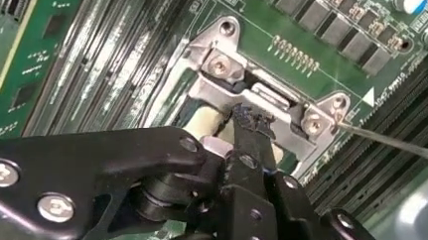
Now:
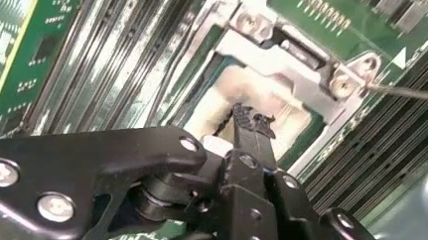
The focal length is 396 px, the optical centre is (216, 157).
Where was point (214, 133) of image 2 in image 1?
hidden
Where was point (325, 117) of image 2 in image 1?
[297, 155]
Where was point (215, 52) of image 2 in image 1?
[188, 95]
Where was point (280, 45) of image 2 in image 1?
[250, 89]
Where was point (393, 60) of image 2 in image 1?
[363, 99]
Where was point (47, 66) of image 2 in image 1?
[27, 109]
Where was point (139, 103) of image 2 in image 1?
hidden
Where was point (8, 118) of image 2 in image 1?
out of view
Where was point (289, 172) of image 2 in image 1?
hidden
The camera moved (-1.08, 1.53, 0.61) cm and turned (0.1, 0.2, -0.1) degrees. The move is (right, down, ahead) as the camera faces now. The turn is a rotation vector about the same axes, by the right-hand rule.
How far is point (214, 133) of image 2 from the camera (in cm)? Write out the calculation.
Same point in image 1: hidden, so can't triangulate
Depth ≈ 16.6 cm
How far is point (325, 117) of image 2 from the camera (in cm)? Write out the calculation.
Same point in image 1: (297, 155)
Lens distortion: small
Corrected for the turn = (297, 155) rotated by (-0.1, -0.2, 0.1) degrees = (296, 156)
Parallax in y = 156 - 117 = 39 px
Pixels from centre = 156 - 157 = -1 px
Depth = (focal length * move down - pixels from centre * move ahead) / parallax = (396 * 1.53 - (-1) * 0.61) / 39 = (605.88 - (-0.61)) / 39 = 606.49 / 39 = 15.6 cm
